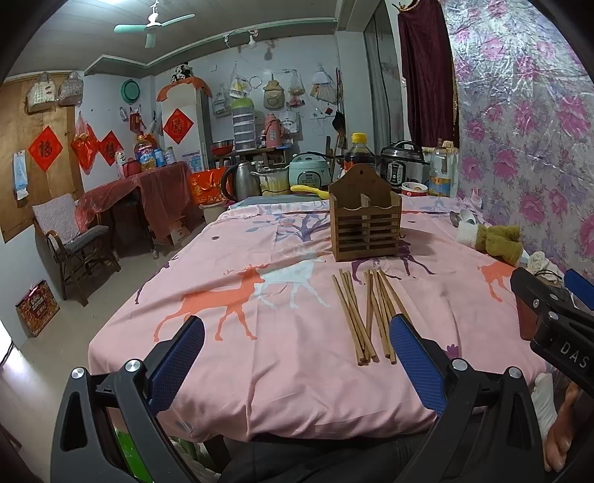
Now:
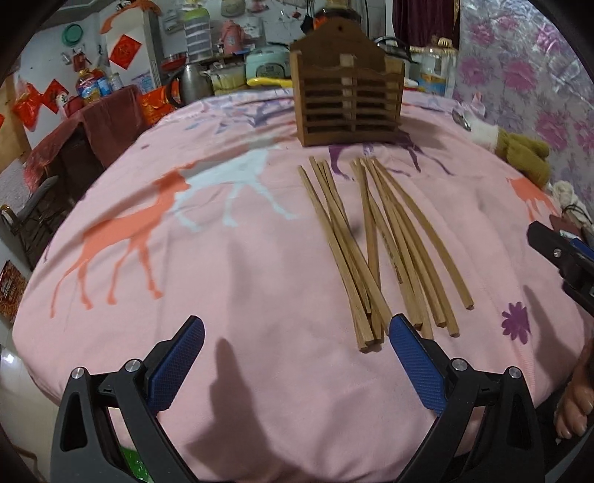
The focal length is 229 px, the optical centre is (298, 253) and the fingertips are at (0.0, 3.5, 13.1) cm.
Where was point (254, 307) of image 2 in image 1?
[308, 345]
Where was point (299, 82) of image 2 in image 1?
[334, 218]
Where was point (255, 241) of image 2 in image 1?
[308, 316]
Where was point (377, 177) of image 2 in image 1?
[378, 282]
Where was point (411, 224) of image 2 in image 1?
[394, 309]
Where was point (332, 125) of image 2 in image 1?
[354, 246]
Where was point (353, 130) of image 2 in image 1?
[368, 249]
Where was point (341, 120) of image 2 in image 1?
[360, 243]
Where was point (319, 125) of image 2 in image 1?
[346, 246]
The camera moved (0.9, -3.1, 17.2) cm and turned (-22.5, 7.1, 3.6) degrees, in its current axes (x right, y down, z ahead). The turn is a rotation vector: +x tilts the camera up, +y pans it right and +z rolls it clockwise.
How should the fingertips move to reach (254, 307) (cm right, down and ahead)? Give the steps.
Match in image 1: (308, 345)
Lens distortion: too large to triangulate
Estimated depth ≈ 14.3 cm
Right of the camera = (x − centre x) × depth / focal length = (254 − 298) × 14.3 / 229 = -2.7 cm
Down from the camera = (y − centre y) × depth / focal length = (307 − 253) × 14.3 / 229 = 3.4 cm
From the fingertips = (right, down, depth) − fingertips = (-2.7, 3.4, 14.3) − (0.0, 3.5, 13.1) = (-2.7, -0.1, 1.2) cm
Would closing now pinch that exact spot? maybe
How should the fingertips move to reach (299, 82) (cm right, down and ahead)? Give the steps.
Match in image 1: (334, 218)
Lens distortion: too large to triangulate
Estimated depth ≈ 21.8 cm
Right of the camera ≈ 0.1 cm
Down from the camera ≈ -20.4 cm
From the fingertips = (right, down, depth) − fingertips = (0.1, -20.4, 21.8) − (0.0, 3.5, 13.1) = (0.1, -23.9, 8.7) cm
Would closing now pinch that exact spot? no
